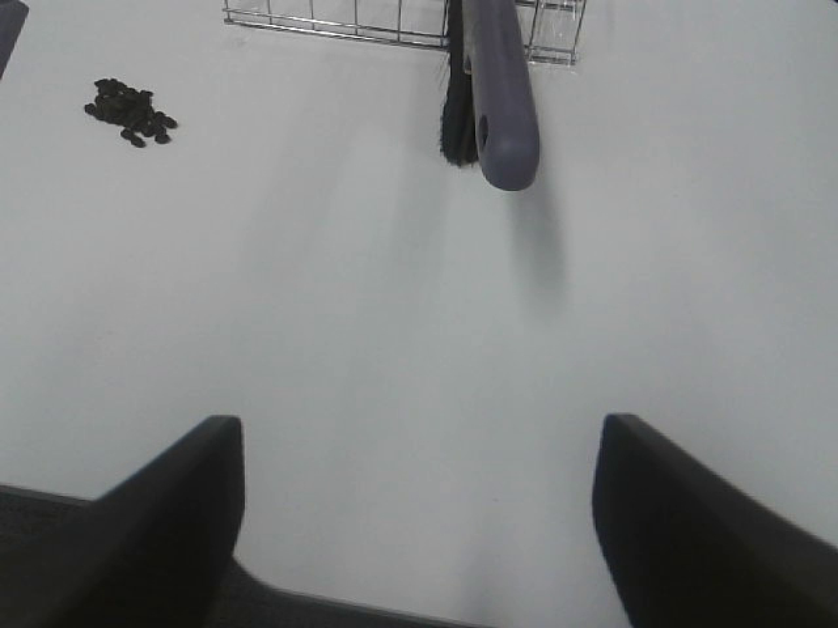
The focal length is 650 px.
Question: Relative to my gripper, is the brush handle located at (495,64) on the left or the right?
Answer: Right, I think.

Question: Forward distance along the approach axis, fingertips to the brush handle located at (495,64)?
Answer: Approx. 24.2 centimeters.

